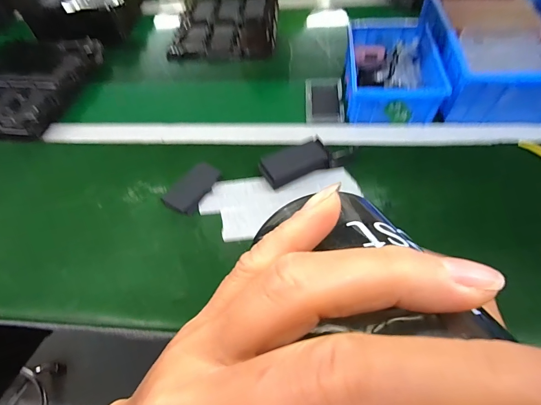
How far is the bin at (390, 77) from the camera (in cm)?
52.8
